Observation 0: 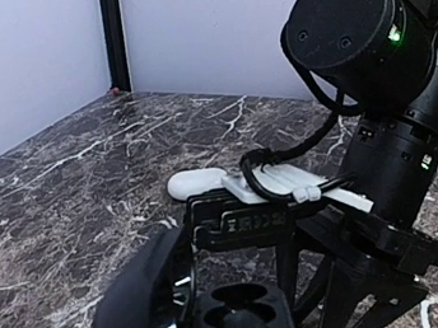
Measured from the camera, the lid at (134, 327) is 62 mm away.
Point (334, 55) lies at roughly 184 mm from the camera.
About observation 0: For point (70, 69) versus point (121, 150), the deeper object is point (70, 69).
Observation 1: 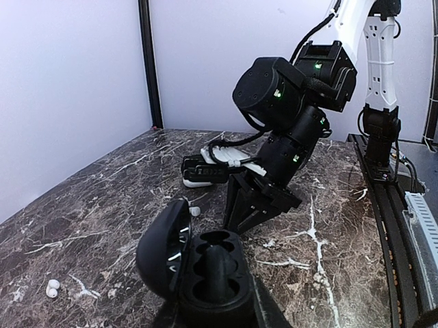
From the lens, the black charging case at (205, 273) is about 74 mm away.
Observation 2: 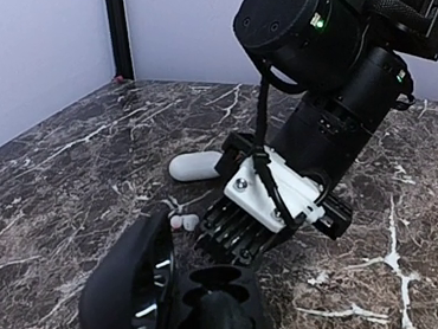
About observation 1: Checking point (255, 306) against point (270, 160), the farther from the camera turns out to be point (270, 160).
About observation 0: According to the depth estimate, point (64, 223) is 445 mm from the camera.
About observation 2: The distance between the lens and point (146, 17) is 859 mm.
